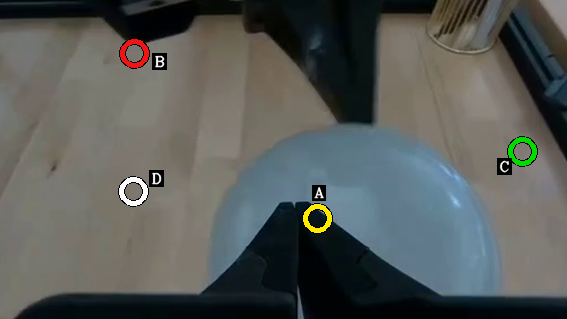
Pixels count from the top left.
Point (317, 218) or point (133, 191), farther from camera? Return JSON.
{"answer": "point (133, 191)"}
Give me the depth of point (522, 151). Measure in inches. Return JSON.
{"answer_in": 13.8}
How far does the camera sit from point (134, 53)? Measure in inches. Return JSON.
{"answer_in": 16.5}
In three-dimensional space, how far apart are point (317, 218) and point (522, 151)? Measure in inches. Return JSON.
{"answer_in": 13.1}
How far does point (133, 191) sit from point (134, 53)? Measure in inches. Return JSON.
{"answer_in": 7.5}
